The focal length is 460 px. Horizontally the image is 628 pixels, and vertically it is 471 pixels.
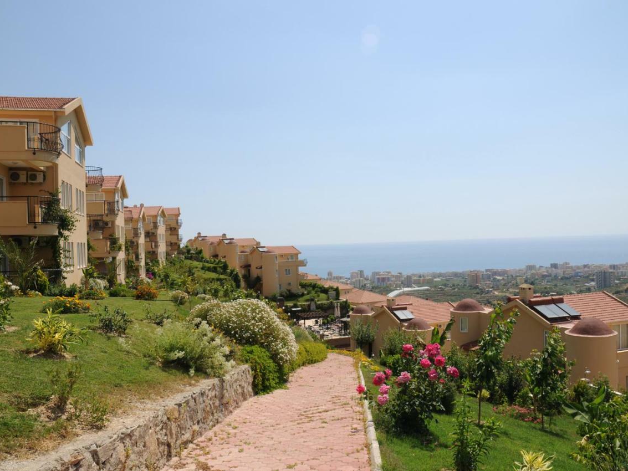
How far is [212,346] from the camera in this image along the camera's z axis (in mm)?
12716

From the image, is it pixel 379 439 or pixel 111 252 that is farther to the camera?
pixel 111 252

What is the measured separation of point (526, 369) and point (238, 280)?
50237 mm

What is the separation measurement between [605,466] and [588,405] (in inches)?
90.9

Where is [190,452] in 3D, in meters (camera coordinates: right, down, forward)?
(-2.44, 4.33, 9.30)

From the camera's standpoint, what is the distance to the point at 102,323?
515 inches

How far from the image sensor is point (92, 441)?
6658 millimetres

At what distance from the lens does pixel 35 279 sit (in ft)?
66.7

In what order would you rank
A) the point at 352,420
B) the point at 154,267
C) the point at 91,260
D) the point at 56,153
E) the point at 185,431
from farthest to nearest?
the point at 154,267 → the point at 91,260 → the point at 56,153 → the point at 352,420 → the point at 185,431

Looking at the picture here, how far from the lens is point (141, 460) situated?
301 inches

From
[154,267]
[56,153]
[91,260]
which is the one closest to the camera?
[56,153]

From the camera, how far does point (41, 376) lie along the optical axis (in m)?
8.38

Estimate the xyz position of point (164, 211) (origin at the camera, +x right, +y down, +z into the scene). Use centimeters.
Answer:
(-2028, -318, 6354)

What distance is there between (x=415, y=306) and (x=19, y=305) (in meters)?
30.4

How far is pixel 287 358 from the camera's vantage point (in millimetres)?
16954

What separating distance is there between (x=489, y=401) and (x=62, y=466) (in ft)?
64.4

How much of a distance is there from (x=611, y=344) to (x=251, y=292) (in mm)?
24342

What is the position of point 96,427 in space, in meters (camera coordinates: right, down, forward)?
(-3.36, 2.97, 7.26)

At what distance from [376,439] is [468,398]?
1138cm

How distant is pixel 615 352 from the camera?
2381cm

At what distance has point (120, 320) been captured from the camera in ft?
43.8

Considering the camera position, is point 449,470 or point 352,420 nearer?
point 449,470
